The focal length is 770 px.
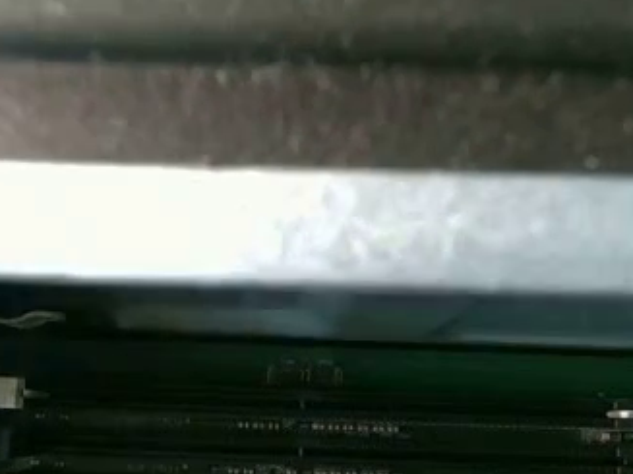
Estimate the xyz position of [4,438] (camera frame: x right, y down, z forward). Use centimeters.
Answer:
(-6.5, 4.2, 16.0)

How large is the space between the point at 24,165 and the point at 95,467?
0.153 metres

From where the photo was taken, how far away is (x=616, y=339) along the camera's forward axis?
0.570 feet

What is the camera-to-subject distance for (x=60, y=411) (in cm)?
17.4

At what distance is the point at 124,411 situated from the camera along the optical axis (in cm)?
17.5

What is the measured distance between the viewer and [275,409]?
17.6 cm

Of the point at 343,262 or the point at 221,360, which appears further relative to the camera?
the point at 221,360

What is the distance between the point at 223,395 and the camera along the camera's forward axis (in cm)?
17.7

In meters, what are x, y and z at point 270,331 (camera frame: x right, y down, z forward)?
(-0.011, 0.022, 0.180)

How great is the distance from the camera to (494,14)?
34mm

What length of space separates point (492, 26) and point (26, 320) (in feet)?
0.552

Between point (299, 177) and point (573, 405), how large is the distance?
15.9cm

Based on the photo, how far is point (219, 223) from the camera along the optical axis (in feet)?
0.110

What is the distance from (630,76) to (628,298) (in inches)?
0.40

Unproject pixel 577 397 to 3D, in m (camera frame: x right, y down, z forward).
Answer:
(0.060, 0.037, 0.176)

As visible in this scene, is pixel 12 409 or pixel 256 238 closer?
pixel 256 238

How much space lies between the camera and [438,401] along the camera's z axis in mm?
177

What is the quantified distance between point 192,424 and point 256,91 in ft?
0.495

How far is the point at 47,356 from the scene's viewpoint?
0.589ft

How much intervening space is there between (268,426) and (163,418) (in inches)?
0.94

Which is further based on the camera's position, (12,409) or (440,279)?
(12,409)
